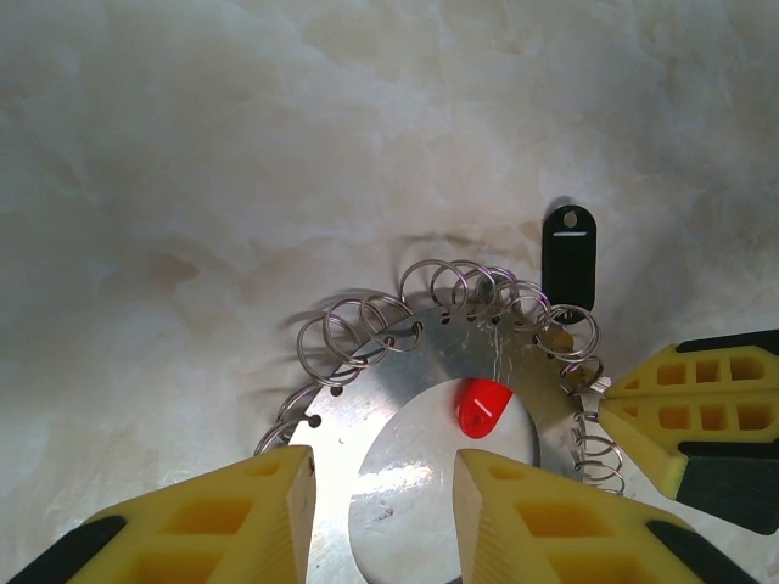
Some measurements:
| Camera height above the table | 143 mm |
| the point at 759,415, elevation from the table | 66 mm |
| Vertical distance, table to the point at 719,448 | 62 mm |
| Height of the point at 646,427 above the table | 38 mm |
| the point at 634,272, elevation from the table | 0 mm |
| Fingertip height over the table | 63 mm |
